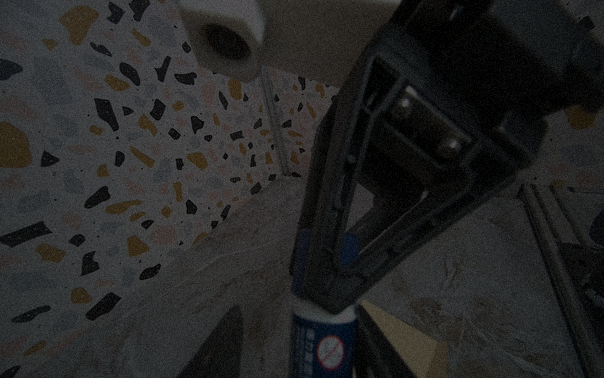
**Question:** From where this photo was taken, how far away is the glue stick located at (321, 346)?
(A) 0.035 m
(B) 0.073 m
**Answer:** B

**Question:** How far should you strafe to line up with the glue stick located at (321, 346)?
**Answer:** Right 0.009 m

